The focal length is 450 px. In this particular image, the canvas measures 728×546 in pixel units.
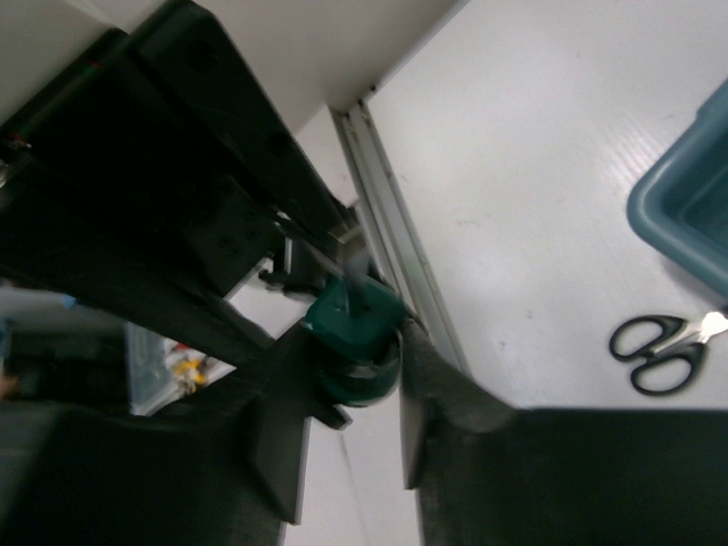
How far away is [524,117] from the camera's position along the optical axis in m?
0.475

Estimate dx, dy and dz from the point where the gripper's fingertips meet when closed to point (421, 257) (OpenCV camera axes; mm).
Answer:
(63, -34, 390)

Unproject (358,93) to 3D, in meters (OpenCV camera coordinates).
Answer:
(-0.024, -0.275, 0.695)

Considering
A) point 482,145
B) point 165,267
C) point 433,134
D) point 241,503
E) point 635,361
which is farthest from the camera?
point 433,134

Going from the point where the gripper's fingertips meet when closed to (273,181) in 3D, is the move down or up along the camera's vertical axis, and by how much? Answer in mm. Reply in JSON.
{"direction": "up", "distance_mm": 46}

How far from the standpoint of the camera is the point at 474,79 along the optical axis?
52.6cm

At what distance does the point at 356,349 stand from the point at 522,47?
0.485m

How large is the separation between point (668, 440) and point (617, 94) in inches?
18.47

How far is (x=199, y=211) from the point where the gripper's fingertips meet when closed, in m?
0.069

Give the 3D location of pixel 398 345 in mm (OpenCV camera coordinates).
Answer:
(7, 22, 133)

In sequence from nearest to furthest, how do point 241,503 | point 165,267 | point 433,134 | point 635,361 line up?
1. point 241,503
2. point 165,267
3. point 635,361
4. point 433,134

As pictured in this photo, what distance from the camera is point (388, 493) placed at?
50.4 centimetres

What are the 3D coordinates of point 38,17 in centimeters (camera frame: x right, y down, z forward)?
(-8.3, -6.3, 11.0)

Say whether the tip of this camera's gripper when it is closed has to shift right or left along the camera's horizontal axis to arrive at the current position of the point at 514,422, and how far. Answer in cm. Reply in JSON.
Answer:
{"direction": "right", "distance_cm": 1.8}

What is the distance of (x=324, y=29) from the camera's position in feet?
1.965

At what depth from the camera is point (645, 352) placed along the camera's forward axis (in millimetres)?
363

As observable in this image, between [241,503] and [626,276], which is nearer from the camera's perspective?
[241,503]

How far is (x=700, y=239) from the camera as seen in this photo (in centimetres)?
28.2

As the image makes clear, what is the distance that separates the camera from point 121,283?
0.407 feet

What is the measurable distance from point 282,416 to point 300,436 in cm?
2.5

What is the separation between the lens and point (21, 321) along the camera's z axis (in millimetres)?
2578

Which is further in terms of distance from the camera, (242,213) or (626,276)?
(626,276)

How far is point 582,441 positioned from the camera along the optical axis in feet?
0.105

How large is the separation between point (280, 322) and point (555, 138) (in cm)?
45.4

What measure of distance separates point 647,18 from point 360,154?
1.232 ft

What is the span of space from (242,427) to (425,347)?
5.5cm

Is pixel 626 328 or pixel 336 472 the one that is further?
pixel 336 472
